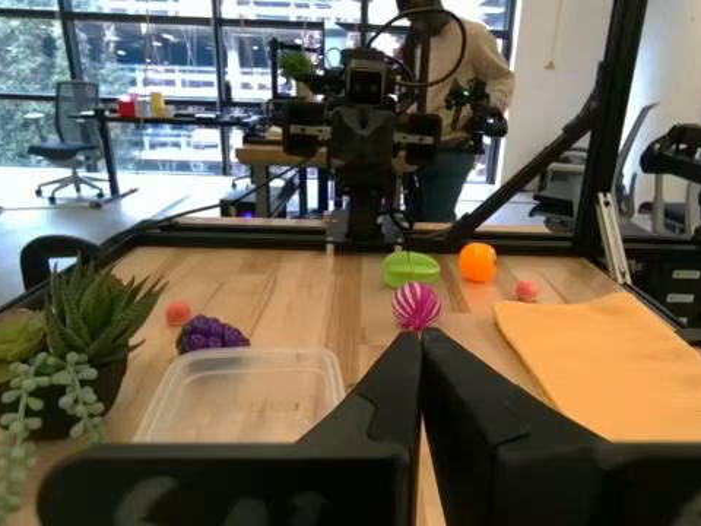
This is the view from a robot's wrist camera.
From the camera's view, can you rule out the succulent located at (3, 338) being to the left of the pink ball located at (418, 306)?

No.

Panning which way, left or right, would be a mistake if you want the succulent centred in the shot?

Right.

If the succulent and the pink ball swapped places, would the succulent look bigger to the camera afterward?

No.

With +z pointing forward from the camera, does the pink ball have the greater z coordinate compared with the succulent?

Yes.

